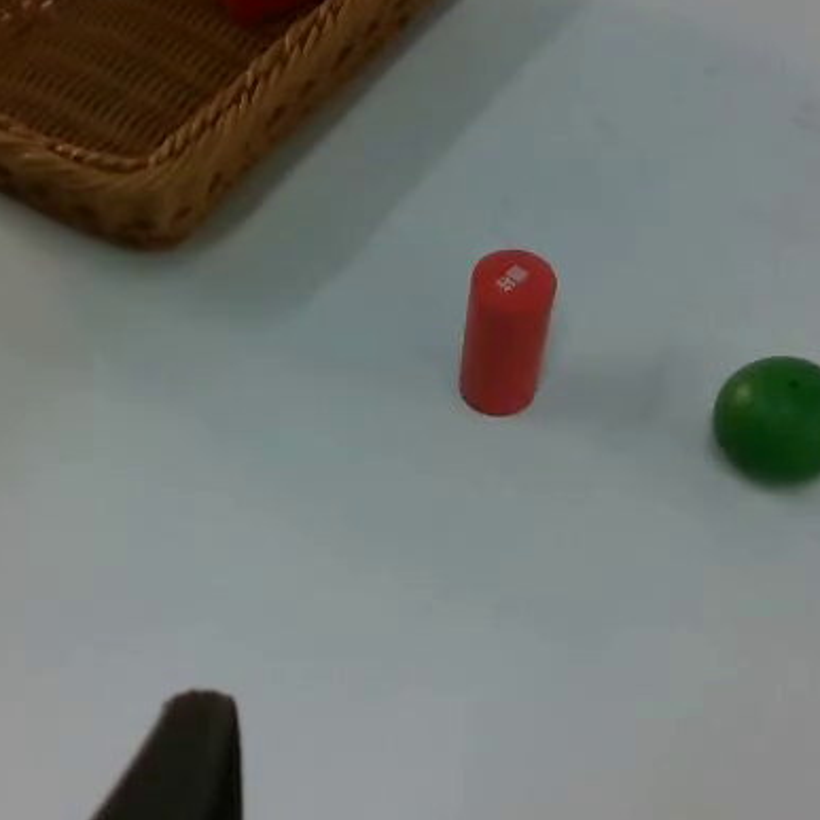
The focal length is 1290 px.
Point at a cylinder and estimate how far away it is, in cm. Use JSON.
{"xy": [503, 333], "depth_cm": 43.6}
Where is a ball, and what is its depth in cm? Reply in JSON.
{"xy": [782, 420], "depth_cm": 42.3}
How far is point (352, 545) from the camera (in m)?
0.445
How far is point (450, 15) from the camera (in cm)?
61.6
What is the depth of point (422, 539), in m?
0.445
